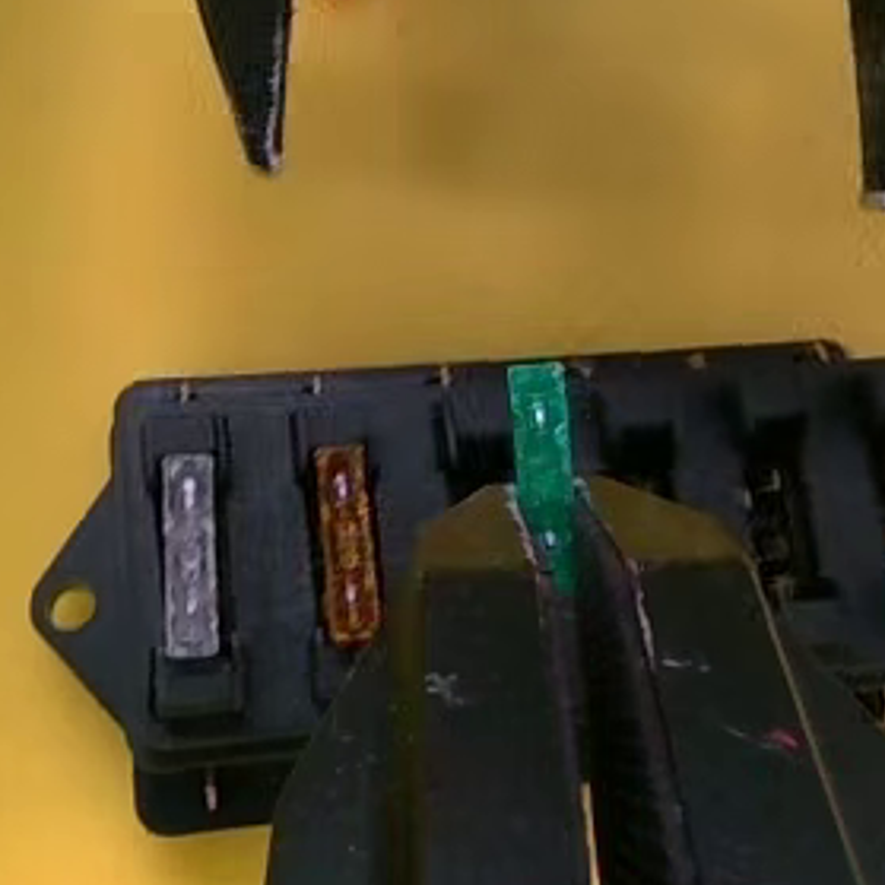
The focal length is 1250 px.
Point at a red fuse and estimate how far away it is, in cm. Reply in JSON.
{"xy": [344, 464], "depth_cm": 12.9}
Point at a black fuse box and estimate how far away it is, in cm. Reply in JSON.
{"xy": [800, 442], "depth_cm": 13.9}
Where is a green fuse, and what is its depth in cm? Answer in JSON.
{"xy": [540, 417], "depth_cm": 10.3}
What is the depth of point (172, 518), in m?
0.126
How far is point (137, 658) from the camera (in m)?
0.124
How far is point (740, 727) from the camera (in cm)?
6.6
